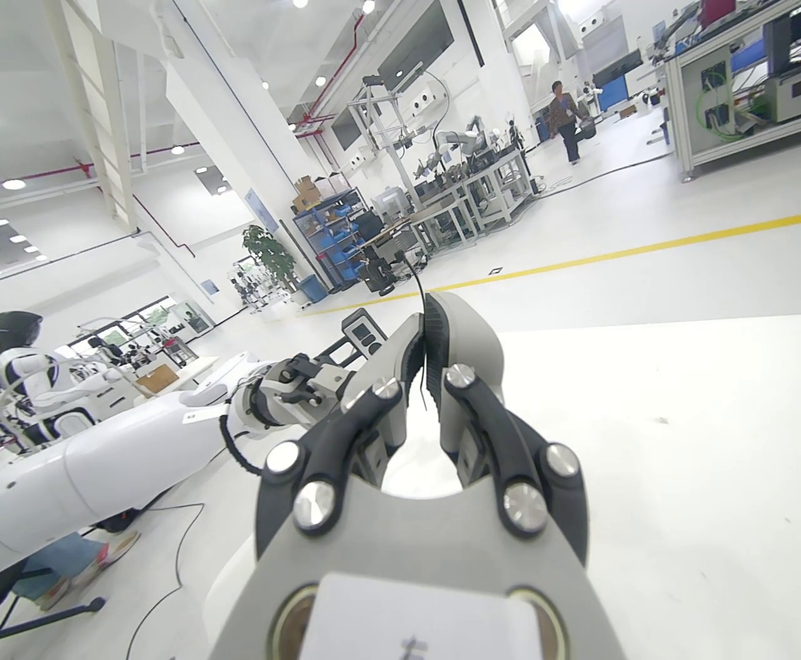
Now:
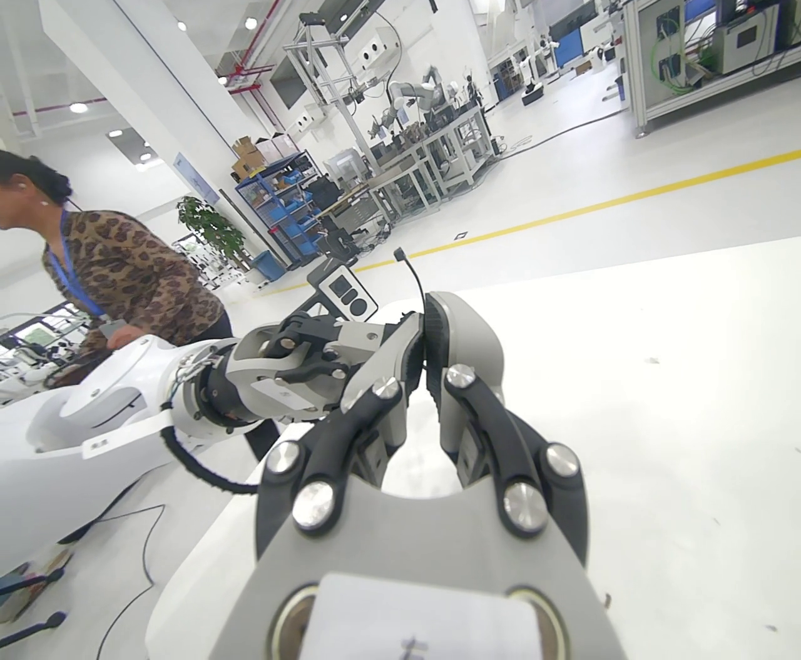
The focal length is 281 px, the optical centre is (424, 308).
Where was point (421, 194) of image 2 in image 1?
[459, 229]
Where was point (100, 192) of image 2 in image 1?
[182, 218]
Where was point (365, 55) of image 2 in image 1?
[416, 104]
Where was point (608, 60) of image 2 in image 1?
[654, 104]
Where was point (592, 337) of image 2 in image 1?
[608, 395]
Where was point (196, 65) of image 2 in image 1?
[273, 116]
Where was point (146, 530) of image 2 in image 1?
[183, 528]
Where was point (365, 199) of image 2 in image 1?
[405, 231]
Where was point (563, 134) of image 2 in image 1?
[604, 175]
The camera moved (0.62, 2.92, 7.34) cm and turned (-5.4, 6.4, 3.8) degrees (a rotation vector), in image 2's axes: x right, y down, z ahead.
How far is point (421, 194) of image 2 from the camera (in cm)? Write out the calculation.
In image 1: (459, 229)
Lens distortion: small
Corrected for the turn = (459, 229) rotated by (5.4, -6.4, -3.8) degrees = (422, 199)
Parallax in y = 199 - 194 = 5 px, too small to triangulate
Depth: about 361.3 cm
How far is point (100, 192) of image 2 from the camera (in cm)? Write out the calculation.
In image 1: (182, 218)
Lens distortion: small
Corrected for the turn = (182, 218) rotated by (5.4, -6.4, -3.8) degrees = (103, 195)
Parallax in x = 103 - 100 = 3 px, too small to triangulate
Depth: about 476.5 cm
